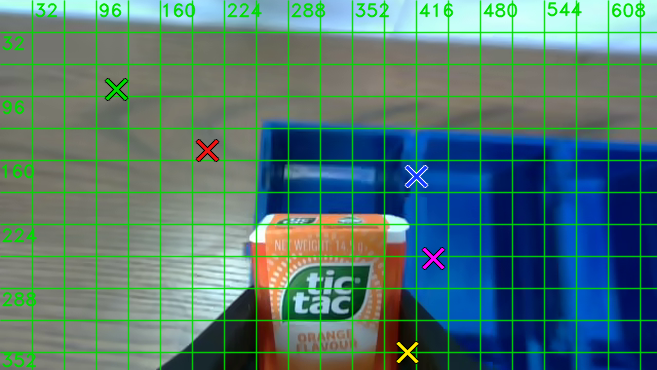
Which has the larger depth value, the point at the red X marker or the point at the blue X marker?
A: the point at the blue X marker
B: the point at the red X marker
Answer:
B: the point at the red X marker
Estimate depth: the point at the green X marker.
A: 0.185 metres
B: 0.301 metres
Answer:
B: 0.301 metres
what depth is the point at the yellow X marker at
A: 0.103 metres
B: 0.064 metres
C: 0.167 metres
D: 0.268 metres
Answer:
B: 0.064 metres
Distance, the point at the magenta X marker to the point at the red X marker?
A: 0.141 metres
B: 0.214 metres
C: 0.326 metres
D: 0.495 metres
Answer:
B: 0.214 metres
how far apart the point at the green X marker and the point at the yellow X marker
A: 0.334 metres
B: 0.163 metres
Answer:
A: 0.334 metres
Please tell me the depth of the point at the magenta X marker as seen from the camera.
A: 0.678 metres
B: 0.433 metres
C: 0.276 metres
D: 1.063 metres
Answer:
C: 0.276 metres
